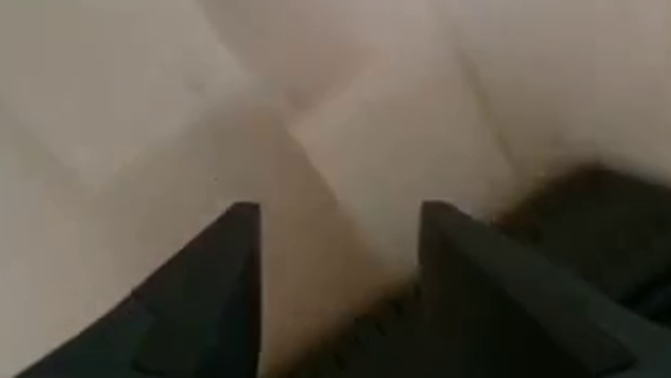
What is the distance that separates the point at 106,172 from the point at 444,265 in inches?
4.78

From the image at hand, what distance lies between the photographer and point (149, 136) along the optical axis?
0.188 m

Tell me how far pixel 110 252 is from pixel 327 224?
0.067 m

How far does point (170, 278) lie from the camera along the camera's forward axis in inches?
3.05

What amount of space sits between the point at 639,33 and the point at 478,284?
0.178m

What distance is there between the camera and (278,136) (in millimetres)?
202

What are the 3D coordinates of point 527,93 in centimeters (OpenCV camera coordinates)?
(6.1, -3.1, 22.6)

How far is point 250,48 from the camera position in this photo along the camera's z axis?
0.186m

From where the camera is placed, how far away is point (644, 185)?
216 millimetres

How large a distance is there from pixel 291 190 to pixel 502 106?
73mm

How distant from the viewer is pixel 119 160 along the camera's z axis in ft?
0.616

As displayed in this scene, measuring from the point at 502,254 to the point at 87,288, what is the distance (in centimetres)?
15.0

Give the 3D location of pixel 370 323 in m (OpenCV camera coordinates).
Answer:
(0.011, 0.044, 0.236)

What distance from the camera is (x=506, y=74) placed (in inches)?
8.65

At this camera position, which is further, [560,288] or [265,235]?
[265,235]

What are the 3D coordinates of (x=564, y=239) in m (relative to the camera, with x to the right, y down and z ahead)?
(0.068, 0.015, 0.216)

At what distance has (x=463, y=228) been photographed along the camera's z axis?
3.79 inches

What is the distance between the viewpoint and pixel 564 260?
209 mm

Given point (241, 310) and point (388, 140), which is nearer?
point (241, 310)

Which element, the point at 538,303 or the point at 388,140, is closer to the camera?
the point at 538,303
